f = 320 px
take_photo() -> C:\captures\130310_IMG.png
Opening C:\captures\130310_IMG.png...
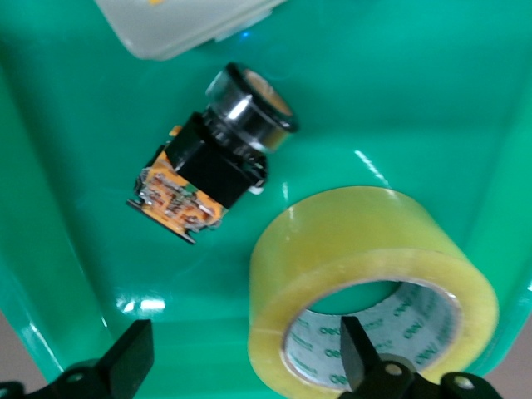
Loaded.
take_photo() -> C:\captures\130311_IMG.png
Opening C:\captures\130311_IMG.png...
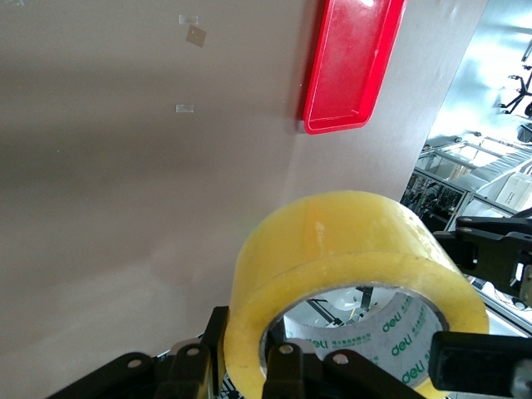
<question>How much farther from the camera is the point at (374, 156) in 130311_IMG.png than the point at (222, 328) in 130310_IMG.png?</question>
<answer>34.6 inches.</answer>
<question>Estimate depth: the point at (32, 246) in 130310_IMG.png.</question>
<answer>5.7 inches.</answer>
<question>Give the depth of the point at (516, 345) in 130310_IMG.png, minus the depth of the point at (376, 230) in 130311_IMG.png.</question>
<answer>4.3 inches.</answer>
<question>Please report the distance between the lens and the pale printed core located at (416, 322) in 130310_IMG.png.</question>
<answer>6.9 inches.</answer>
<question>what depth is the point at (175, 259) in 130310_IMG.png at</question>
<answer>6.9 inches.</answer>
